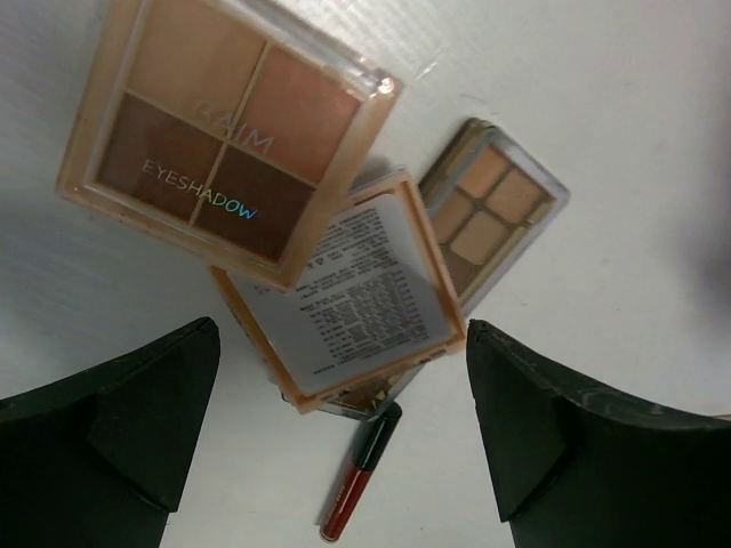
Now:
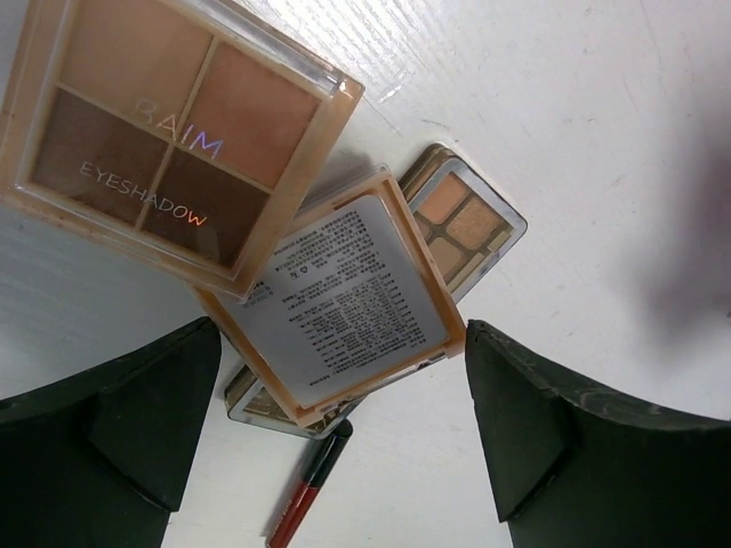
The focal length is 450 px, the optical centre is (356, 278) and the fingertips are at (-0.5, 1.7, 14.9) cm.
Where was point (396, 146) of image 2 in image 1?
[434, 123]
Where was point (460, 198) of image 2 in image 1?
[500, 170]
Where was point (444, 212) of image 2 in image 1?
[484, 185]
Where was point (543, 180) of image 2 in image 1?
[582, 150]
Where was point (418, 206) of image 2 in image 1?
[458, 179]
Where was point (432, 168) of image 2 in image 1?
[469, 142]
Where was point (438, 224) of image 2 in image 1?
[478, 197]
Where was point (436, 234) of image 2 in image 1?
[477, 208]
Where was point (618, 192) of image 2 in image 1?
[660, 158]
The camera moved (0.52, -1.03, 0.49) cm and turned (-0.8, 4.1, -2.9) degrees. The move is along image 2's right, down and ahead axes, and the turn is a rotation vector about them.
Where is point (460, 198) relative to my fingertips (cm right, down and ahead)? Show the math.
In image 1: (500, 170)
Lens distortion: small
Corrected for the turn = (500, 170) rotated by (0.8, -4.1, 2.9) degrees = (471, 172)
Parallax in y = 172 - 198 = -26 px
Pixels from centre = 172 - 278 = -106 px
Depth = (focal length * move down - pixels from centre * move ahead) / parallax = (450 * (-1.03) - (-106) * 0.49) / (-26) = (-463.5 - (-51.94)) / (-26) = -411.56 / (-26) = 15.8 cm
Right of the camera = (x - centre x) * depth / focal length = (460 - 356) * 15.8 / 450 = 3.7 cm
Down from the camera = (y - centre y) * depth / focal length = (198 - 278) * 15.8 / 450 = -2.8 cm
Offset = (right, down, depth) - fingertips = (3.7, -2.8, 15.8) - (-0.5, 1.7, 14.9) = (4.2, -4.5, 0.9) cm
Would the fingertips close on that exact spot? no
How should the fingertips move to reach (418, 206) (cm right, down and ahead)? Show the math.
In image 1: (458, 179)
Lens distortion: small
Corrected for the turn = (458, 179) rotated by (0.8, -4.1, 2.9) degrees = (430, 178)
Parallax in y = 178 - 206 = -28 px
Pixels from centre = 178 - 278 = -100 px
Depth = (focal length * move down - pixels from centre * move ahead) / parallax = (450 * (-1.03) - (-100) * 0.49) / (-28) = (-463.5 - (-49)) / (-28) = -414.5 / (-28) = 14.8 cm
Right of the camera = (x - centre x) * depth / focal length = (418 - 356) * 14.8 / 450 = 2.0 cm
Down from the camera = (y - centre y) * depth / focal length = (206 - 278) * 14.8 / 450 = -2.4 cm
Offset = (right, down, depth) - fingertips = (2.0, -2.4, 14.8) - (-0.5, 1.7, 14.9) = (2.5, -4.1, -0.1) cm
Would the fingertips close on that exact spot? no
